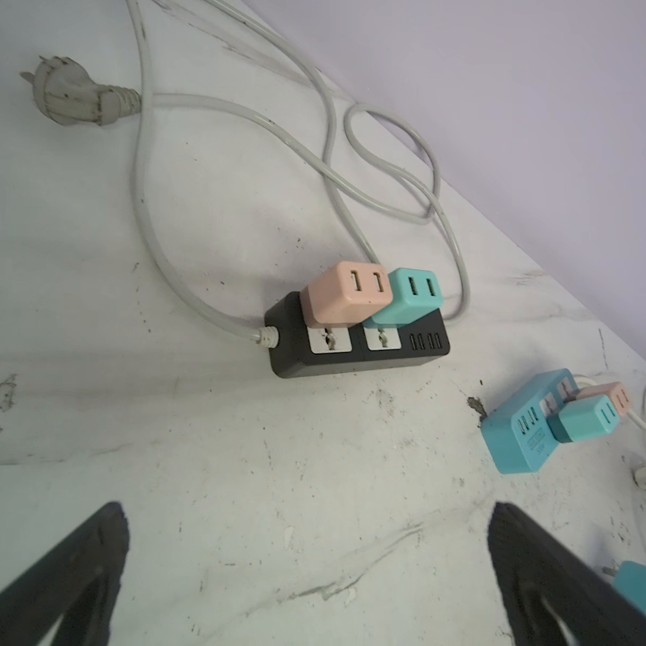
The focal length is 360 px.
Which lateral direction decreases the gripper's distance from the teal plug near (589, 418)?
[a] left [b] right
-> b
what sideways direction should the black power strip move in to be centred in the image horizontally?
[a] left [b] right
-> a
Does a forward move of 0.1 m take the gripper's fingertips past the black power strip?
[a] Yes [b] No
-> b
